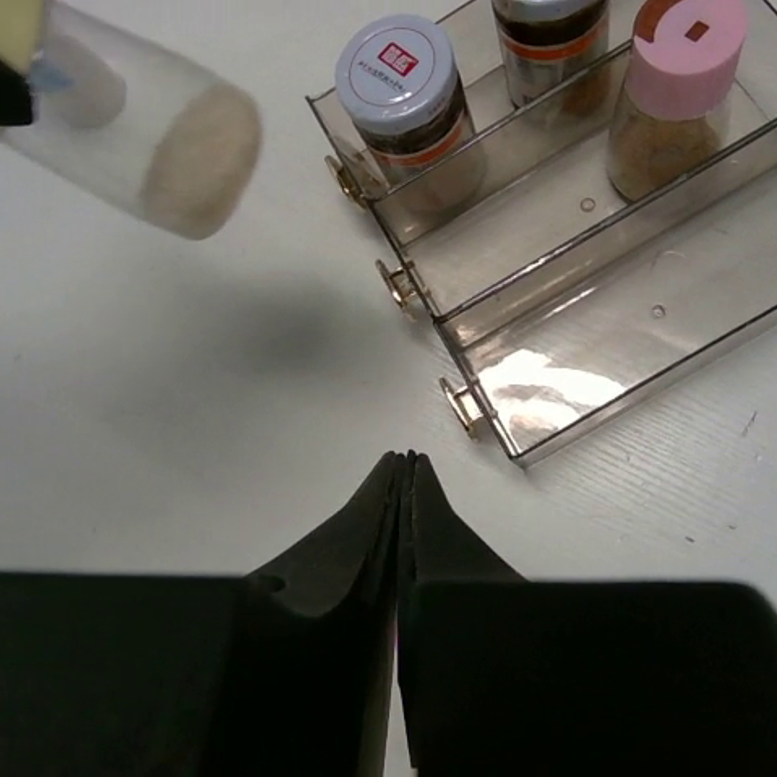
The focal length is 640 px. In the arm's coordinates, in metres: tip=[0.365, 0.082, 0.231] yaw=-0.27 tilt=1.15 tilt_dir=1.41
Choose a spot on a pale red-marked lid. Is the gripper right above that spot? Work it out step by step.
Pale red-marked lid: pixel (686, 46)
Going straight down, the gripper lands at: (508, 520)
Gap right in the picture ≈ 0.093 m
Gap up in the picture ≈ 0.191 m
Picture right, in the arm's axes = (cos(yaw), sin(yaw)) = (cos(-0.27), sin(-0.27)) = (0.964, -0.267)
Picture up, in the arm's axes = (-sin(yaw), cos(yaw)) = (0.267, 0.964)
Move = gap right × picture right + gap up × picture up = 0.093 × (0.964, -0.267) + 0.191 × (0.267, 0.964) = (0.141, 0.159) m
Target = tip + move = (0.365, 0.082) + (0.141, 0.159) = (0.506, 0.241) m
Distance to move = √(0.141² + 0.159²) = 0.213 m
Lined up (within 0.02 m)? 0.213 ≥ 0.02, so no
